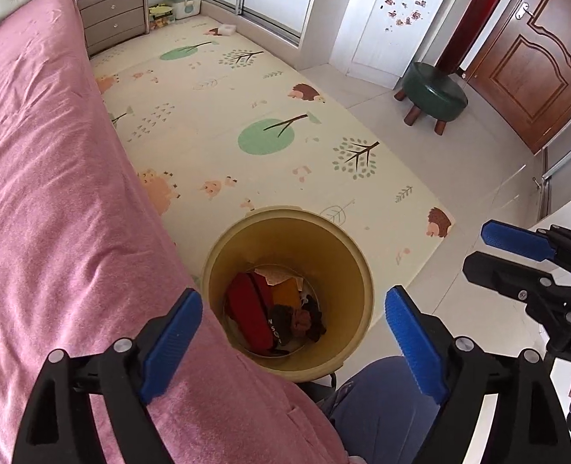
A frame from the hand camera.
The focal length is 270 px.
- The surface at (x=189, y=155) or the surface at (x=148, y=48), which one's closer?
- the surface at (x=189, y=155)
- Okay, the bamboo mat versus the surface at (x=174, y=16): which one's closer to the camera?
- not visible
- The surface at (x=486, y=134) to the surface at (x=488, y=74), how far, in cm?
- 72.1 centimetres
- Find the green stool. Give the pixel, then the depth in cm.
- (x=435, y=96), 89.8 centimetres
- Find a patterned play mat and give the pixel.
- (x=250, y=114)
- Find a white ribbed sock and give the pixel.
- can't see any white ribbed sock
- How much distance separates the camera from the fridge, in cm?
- can't see any fridge
